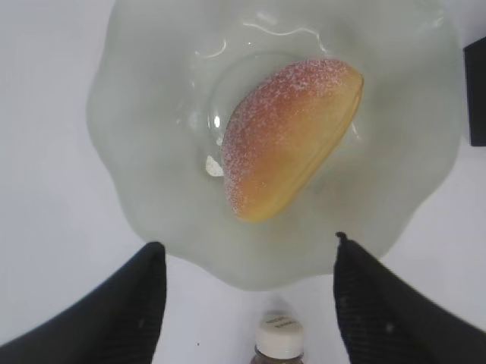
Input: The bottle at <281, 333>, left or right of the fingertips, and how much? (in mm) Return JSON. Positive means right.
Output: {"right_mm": 21}
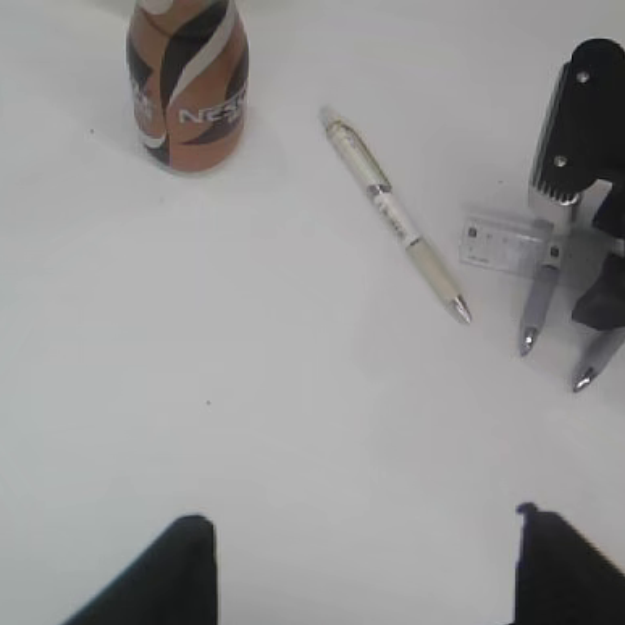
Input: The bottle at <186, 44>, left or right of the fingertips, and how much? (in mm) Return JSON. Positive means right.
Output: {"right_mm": -76}
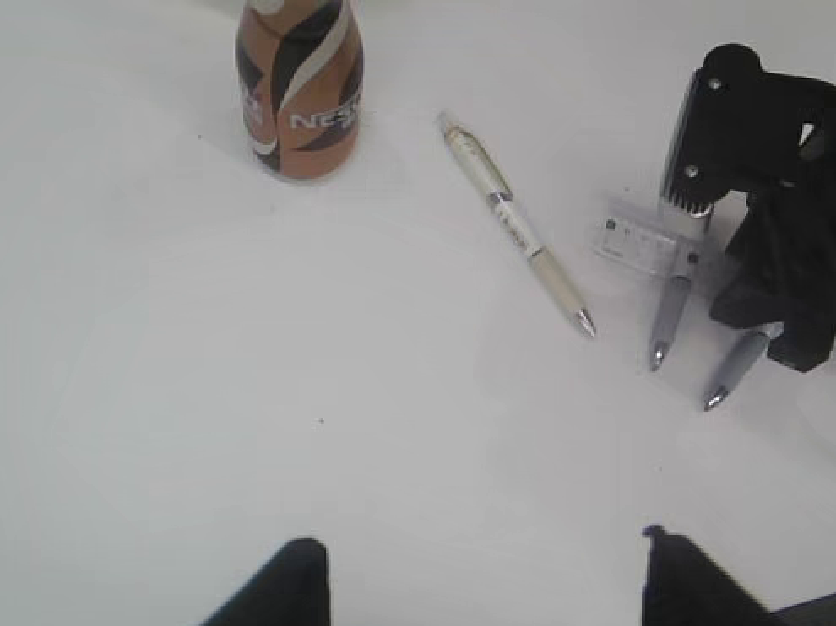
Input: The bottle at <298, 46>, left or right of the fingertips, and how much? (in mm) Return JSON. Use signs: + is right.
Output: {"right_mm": -76}
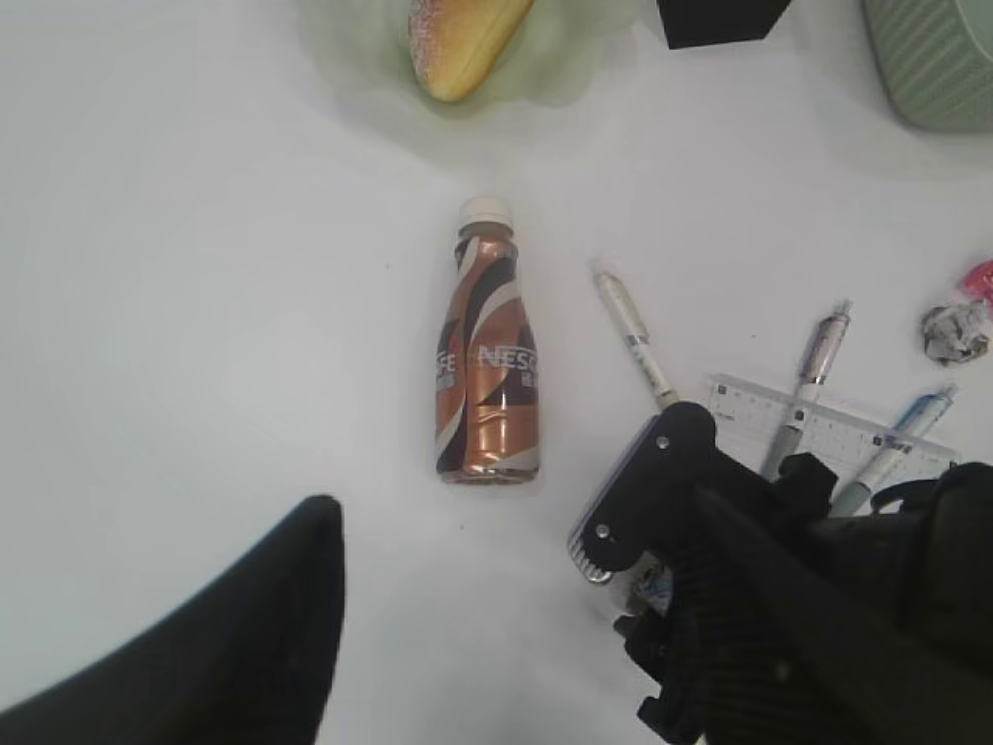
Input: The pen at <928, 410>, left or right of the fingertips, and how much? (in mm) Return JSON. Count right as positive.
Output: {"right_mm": 263}
